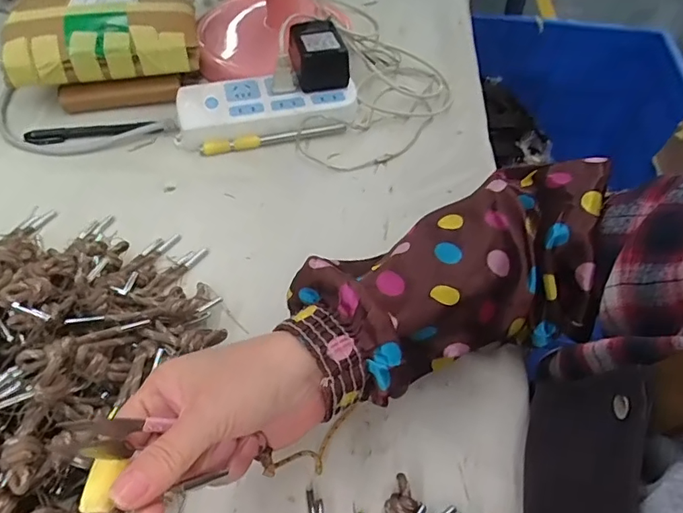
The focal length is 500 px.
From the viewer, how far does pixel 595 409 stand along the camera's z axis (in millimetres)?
267

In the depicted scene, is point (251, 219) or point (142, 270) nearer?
point (142, 270)

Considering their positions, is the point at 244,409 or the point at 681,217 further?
the point at 681,217

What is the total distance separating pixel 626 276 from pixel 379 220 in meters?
0.216

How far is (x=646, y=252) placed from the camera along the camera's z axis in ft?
0.902

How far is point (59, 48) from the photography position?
0.494 m

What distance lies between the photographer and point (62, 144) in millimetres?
506

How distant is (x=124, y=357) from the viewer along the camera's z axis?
1.110 feet

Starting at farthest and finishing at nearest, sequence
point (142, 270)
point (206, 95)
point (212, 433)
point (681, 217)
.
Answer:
point (206, 95) → point (142, 270) → point (681, 217) → point (212, 433)

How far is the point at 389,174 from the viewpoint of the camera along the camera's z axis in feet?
1.599

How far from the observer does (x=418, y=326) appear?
0.289 m

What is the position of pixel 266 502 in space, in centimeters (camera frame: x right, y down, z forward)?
(-4.7, 15.4, 31.5)

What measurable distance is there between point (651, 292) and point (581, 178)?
0.091 m

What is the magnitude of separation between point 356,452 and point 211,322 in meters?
0.148

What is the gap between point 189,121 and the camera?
50.2 cm

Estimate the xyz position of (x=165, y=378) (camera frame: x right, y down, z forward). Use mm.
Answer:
(-89, 62, 257)

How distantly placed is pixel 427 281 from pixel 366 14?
19.86 inches

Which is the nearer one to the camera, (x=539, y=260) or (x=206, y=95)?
(x=539, y=260)

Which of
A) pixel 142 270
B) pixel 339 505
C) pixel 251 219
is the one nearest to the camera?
pixel 339 505

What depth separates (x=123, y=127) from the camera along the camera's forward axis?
52.5 centimetres

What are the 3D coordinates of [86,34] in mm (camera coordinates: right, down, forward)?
(-251, -218, 494)

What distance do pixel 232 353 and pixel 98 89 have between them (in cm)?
40.6

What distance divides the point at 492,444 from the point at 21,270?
1.080 feet
